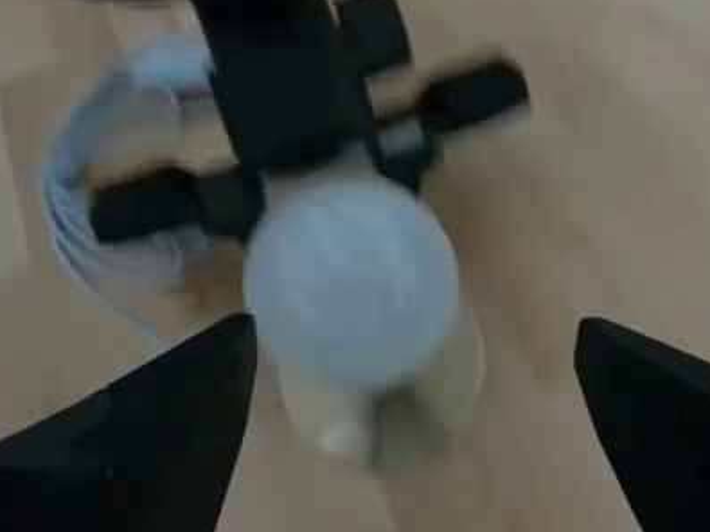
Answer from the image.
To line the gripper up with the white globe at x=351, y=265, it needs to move 0.5 in to the left.
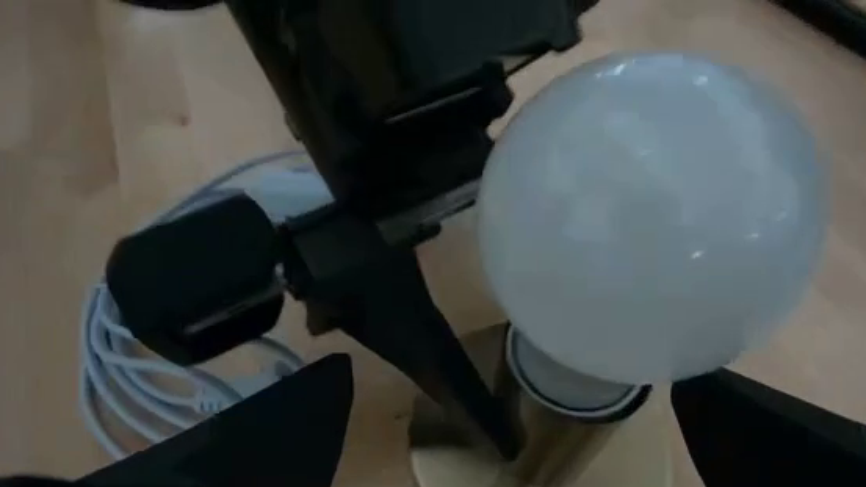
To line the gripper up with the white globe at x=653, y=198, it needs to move 0.7 in to the right.
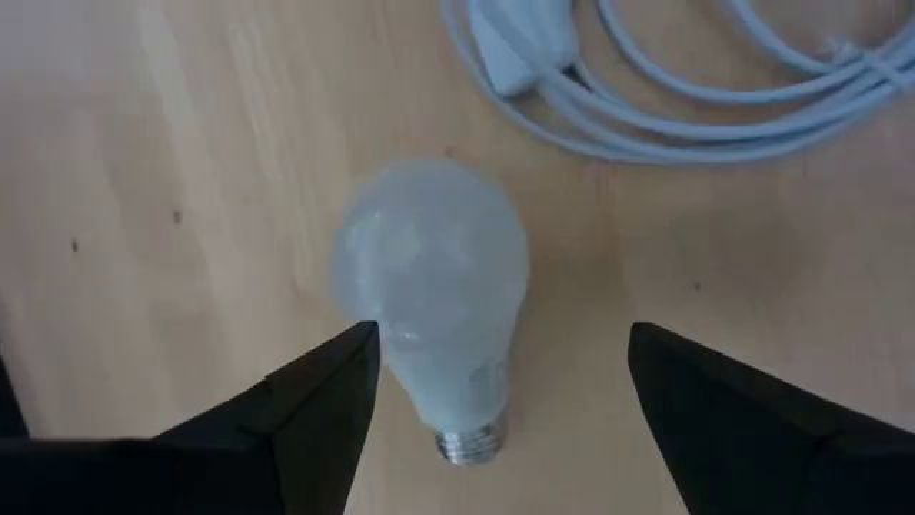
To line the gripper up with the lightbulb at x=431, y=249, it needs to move 0.8 in to the left.
